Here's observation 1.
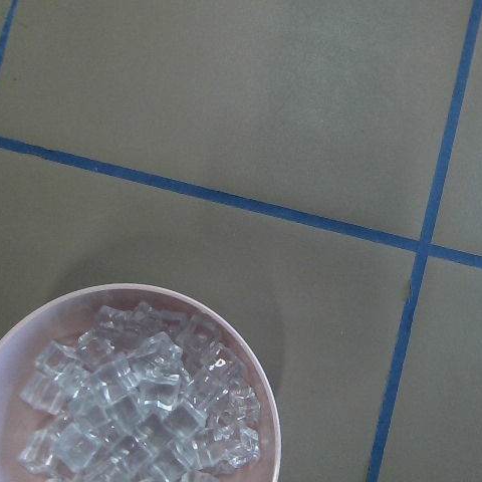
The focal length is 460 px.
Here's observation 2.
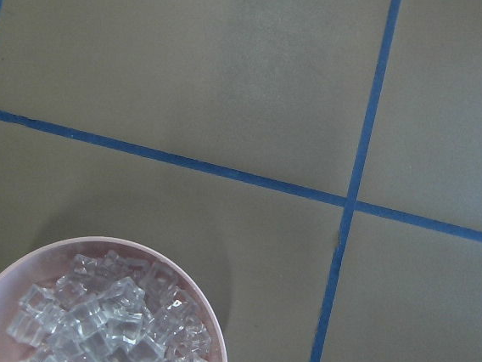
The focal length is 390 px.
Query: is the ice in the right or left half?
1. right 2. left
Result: 2
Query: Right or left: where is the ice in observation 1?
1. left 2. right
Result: 1
